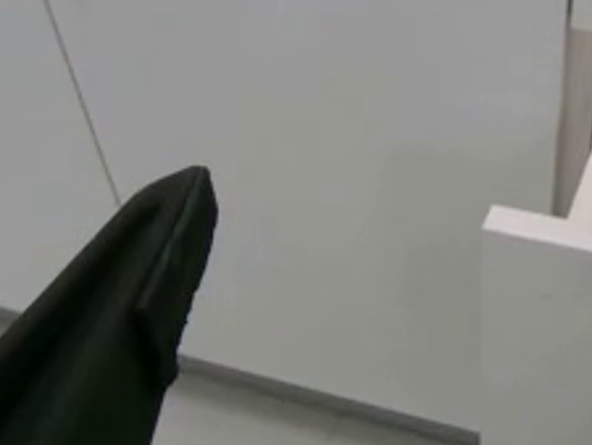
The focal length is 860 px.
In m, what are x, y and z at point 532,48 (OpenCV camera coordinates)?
(0.146, -0.108, 0.516)

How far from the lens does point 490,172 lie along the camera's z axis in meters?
0.587

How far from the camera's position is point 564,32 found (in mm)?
501

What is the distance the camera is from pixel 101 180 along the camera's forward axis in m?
0.776

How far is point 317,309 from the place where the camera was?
75.8 cm

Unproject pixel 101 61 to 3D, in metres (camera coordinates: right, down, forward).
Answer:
(-0.139, -0.119, 0.690)

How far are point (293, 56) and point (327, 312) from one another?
24.3cm

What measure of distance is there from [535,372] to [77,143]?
472 mm

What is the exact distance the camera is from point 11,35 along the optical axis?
0.715m

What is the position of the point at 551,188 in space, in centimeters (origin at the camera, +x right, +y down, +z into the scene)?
(17.6, -2.4, 57.2)

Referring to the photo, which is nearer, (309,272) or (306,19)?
(306,19)

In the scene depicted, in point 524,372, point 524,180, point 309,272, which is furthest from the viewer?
point 309,272

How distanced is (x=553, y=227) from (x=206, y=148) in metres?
0.375

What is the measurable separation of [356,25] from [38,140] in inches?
13.16

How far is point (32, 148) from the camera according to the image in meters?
0.789

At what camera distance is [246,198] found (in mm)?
712

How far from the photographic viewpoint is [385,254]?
0.680 m

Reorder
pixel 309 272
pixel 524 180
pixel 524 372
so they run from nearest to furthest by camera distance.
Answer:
pixel 524 372
pixel 524 180
pixel 309 272

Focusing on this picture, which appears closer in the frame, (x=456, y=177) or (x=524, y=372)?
(x=524, y=372)

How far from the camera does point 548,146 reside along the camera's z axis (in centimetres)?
55.4

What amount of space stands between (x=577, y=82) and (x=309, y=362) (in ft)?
1.297

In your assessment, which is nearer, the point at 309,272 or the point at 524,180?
the point at 524,180

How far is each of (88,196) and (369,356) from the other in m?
0.280
